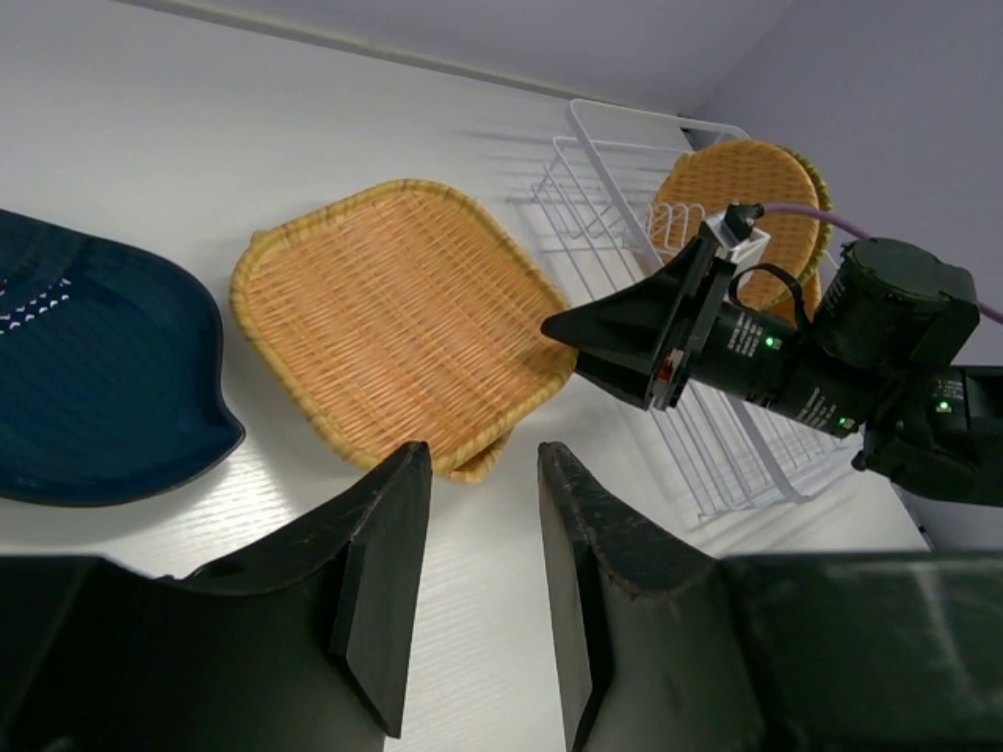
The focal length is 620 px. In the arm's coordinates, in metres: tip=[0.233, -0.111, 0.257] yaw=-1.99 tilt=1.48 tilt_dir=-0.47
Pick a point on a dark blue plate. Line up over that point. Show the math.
Dark blue plate: pixel (113, 408)
Going straight down, the gripper lands at: (275, 632)
Offset right in the picture ~ -0.110 m
Offset up in the picture ~ 0.104 m
Picture right, in the arm's axes = (cos(yaw), sin(yaw)) = (cos(-1.99), sin(-1.99)) = (-0.407, -0.913)
Picture up, in the arm's axes = (-sin(yaw), cos(yaw)) = (0.913, -0.407)
Move = offset right * picture right + offset up * picture up = -0.110 * (-0.407, -0.913) + 0.104 * (0.913, -0.407) = (0.140, 0.058) m
New position = tip + move = (0.233, -0.111) + (0.140, 0.058) = (0.373, -0.053) m
Length of the move = sqrt(0.140**2 + 0.058**2) = 0.152 m
Lined up before moving (within 0.02 m)? 0.152 >= 0.02, so no
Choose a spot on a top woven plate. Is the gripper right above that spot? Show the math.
Top woven plate: pixel (395, 309)
Going straight down, the gripper lands at: (275, 632)
Offset right in the picture ~ 0.029 m
Offset up in the picture ~ 0.199 m
Picture right, in the arm's axes = (cos(yaw), sin(yaw)) = (cos(-1.99), sin(-1.99)) = (-0.407, -0.913)
Picture up, in the arm's axes = (-sin(yaw), cos(yaw)) = (0.913, -0.407)
Move = offset right * picture right + offset up * picture up = 0.029 * (-0.407, -0.913) + 0.199 * (0.913, -0.407) = (0.170, -0.107) m
New position = tip + move = (0.233, -0.111) + (0.170, -0.107) = (0.403, -0.218) m
Length of the move = sqrt(0.170**2 + (-0.107)**2) = 0.201 m
Lined up (within 0.02 m)? 0.201 >= 0.02, so no
